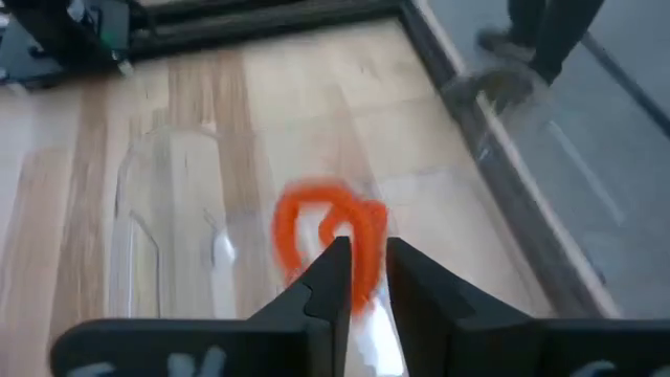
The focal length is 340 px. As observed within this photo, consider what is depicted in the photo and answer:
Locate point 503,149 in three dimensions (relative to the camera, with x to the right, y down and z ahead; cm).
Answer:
(14.3, -3.6, 29.0)

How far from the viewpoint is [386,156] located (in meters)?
0.305

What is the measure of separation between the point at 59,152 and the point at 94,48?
0.363 feet

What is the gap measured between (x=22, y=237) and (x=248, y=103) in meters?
0.215

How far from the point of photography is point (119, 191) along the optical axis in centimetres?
28.7

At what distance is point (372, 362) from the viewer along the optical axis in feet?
0.743

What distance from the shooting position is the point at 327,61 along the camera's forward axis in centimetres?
36.2

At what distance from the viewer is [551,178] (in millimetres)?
285

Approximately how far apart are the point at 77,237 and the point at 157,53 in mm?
205

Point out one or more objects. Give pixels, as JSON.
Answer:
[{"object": "orange-red spring keychain", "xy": [326, 239]}]

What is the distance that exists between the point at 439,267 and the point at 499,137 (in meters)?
0.252

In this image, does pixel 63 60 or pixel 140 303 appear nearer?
pixel 140 303

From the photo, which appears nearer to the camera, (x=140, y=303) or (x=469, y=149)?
(x=140, y=303)

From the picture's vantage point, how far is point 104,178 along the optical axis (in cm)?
29.3

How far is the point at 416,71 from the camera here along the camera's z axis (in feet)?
1.160

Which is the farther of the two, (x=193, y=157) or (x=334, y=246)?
(x=193, y=157)

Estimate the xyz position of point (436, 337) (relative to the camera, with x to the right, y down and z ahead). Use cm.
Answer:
(2.0, 2.9, 6.6)

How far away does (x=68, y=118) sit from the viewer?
32.4 centimetres
